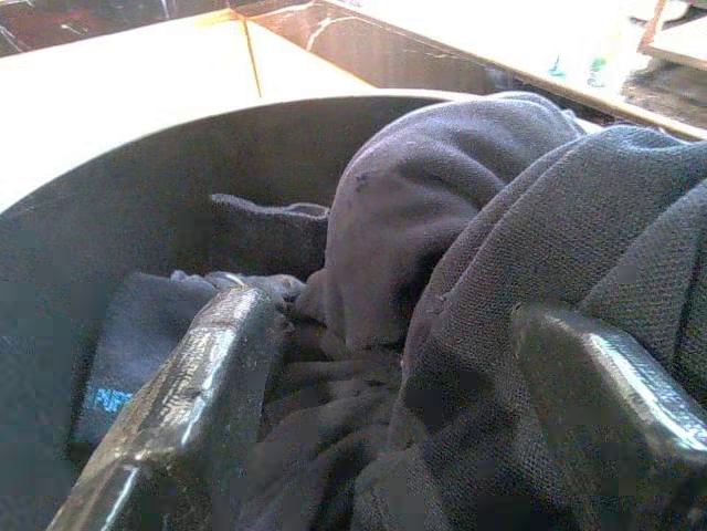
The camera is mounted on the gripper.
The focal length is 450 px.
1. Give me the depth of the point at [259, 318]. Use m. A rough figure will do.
Somewhere near 0.09 m.
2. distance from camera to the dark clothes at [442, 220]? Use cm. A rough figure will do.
Estimated at 15 cm.
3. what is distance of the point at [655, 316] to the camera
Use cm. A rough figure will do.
The depth is 8 cm.
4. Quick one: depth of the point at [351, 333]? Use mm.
Approximately 196 mm.
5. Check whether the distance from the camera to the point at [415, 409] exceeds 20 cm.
No.
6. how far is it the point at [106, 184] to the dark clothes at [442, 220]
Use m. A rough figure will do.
~0.17 m
